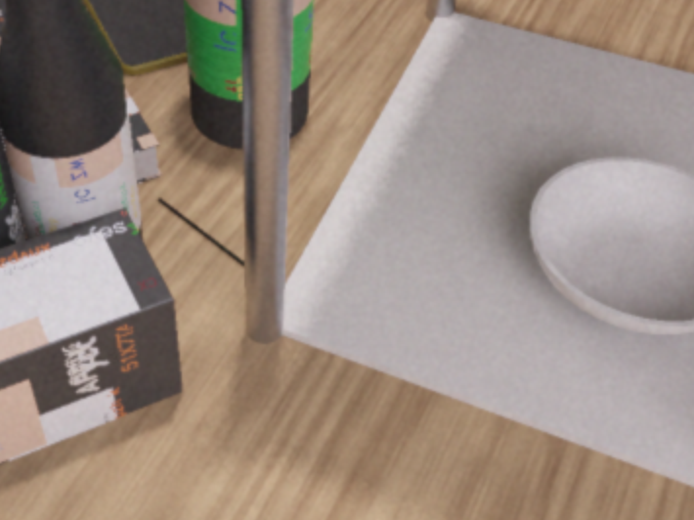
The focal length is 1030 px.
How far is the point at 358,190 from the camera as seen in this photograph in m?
0.606

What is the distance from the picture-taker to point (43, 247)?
469 millimetres

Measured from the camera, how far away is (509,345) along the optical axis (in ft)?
1.773

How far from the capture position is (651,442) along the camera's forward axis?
1.670 ft

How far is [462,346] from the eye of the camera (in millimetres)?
537

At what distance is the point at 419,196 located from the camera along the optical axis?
0.606 meters
